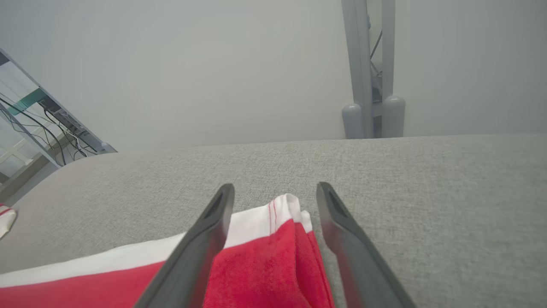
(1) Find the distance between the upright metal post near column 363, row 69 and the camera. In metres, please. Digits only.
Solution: 0.361
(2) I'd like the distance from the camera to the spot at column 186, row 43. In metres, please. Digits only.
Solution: 0.422
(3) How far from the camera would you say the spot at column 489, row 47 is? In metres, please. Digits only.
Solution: 0.285
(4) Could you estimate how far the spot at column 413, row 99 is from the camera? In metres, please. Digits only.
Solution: 0.384
